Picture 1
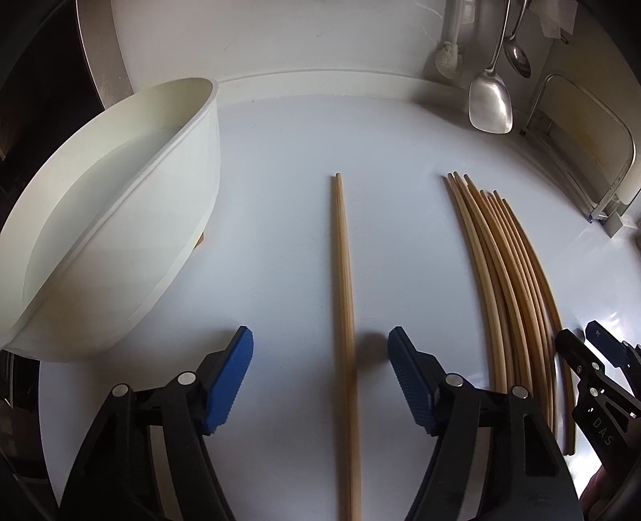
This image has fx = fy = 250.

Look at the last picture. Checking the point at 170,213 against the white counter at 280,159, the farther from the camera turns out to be the white counter at 280,159.
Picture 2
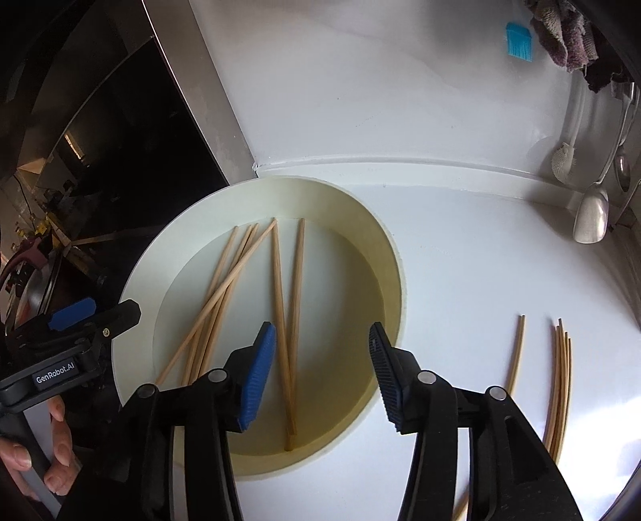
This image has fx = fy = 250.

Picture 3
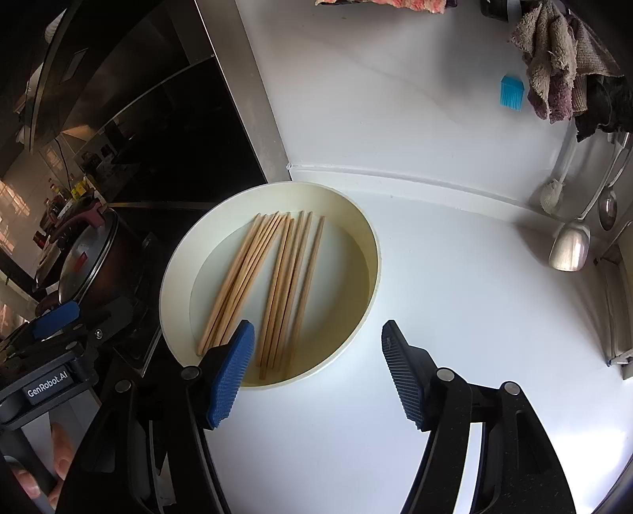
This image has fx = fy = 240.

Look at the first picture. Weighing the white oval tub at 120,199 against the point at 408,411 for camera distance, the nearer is the white oval tub at 120,199.
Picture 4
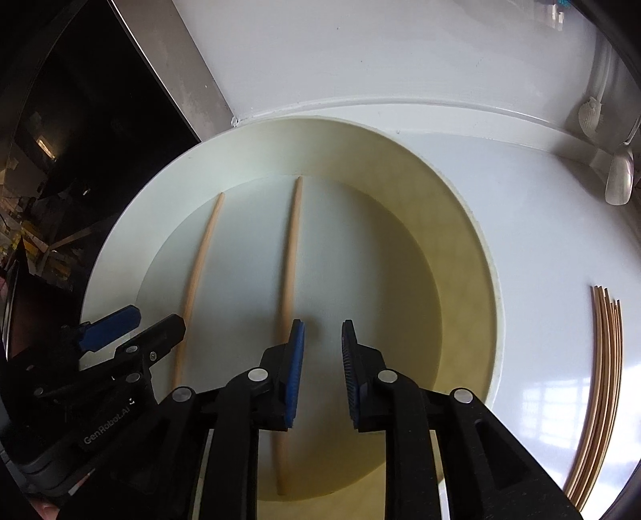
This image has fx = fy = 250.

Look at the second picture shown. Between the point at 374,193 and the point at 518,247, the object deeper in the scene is the point at 374,193.
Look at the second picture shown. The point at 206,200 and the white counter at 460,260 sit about 11.9 inches from each other.
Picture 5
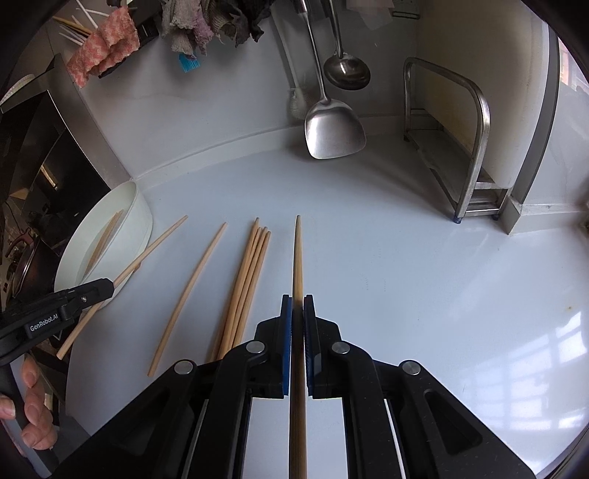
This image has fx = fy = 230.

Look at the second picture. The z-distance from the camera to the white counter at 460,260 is 9.6 inches.
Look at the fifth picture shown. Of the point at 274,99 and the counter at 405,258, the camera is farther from the point at 274,99.
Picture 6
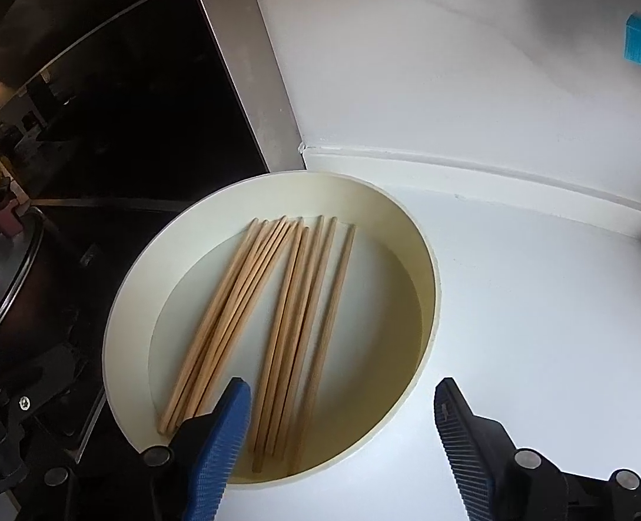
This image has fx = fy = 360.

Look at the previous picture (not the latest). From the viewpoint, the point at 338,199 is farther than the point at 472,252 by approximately 3.7 inches.
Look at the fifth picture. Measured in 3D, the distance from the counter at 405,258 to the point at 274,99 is 13.7 inches.
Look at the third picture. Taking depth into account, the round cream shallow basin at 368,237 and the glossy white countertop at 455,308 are 5.9 inches apart.
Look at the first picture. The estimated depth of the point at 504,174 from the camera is 8.2 inches.
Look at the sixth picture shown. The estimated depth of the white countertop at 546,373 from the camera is 9.8 inches.
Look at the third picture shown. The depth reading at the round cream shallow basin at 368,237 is 11.0 inches.
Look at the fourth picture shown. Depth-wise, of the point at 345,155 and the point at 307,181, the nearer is the point at 345,155.
